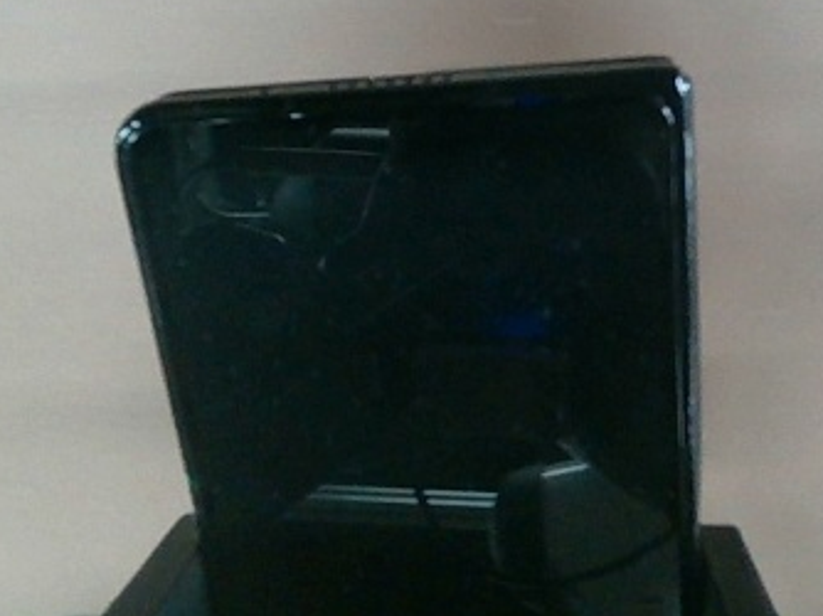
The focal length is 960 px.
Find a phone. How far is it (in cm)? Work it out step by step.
Position in the image: (422, 287)
Opposite edges: (183, 451), (695, 425)
Size in the image = √((695 − 183)² + (451 − 425)²) = 513 px
Real size ≈ 6.8 cm
Distance = focal length × real size / size in the image = 960 × 6.8 / 513 = 12.7 cm
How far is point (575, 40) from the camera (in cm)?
20.3
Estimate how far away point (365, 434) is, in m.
0.125
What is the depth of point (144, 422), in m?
0.235
